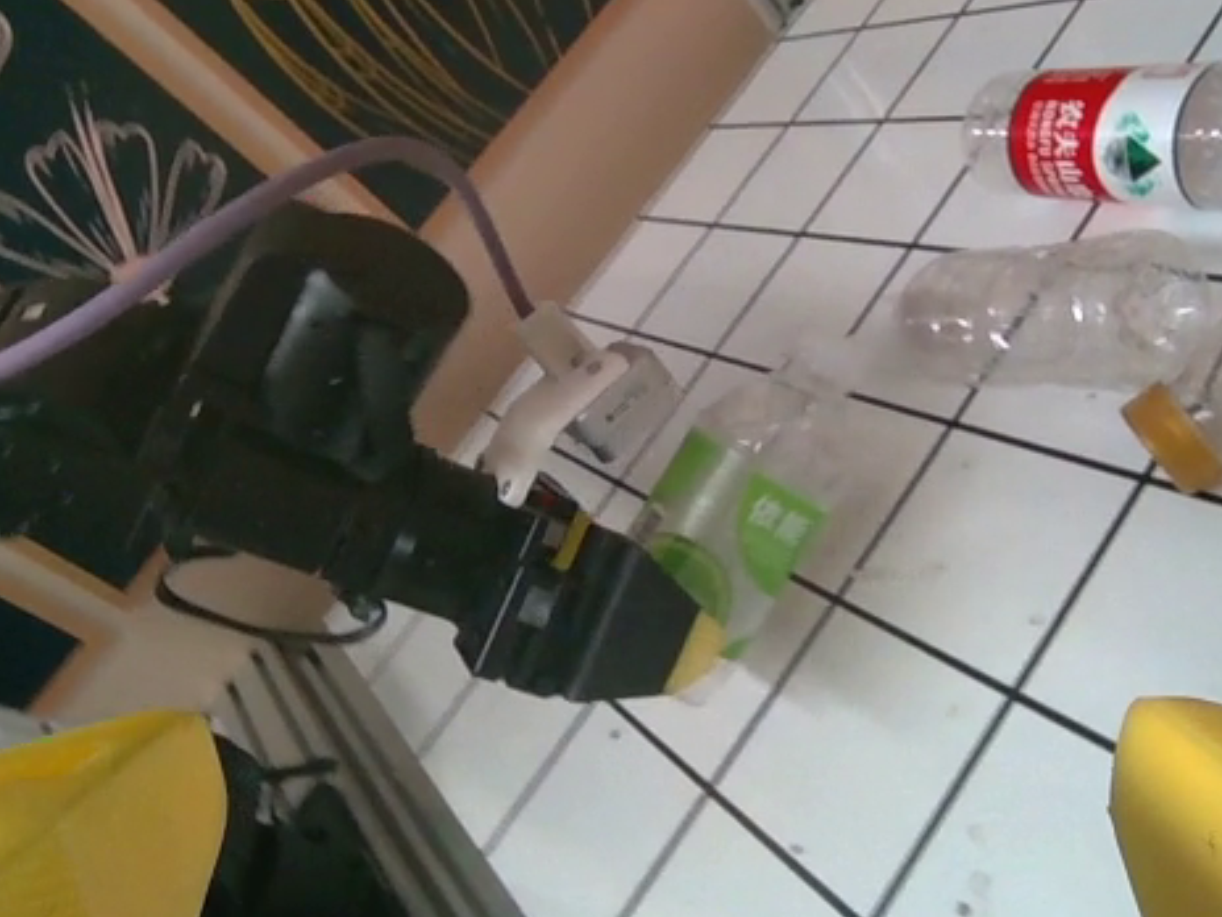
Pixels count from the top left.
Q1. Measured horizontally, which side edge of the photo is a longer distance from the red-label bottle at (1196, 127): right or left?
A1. left

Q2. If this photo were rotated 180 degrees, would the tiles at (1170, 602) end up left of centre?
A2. yes

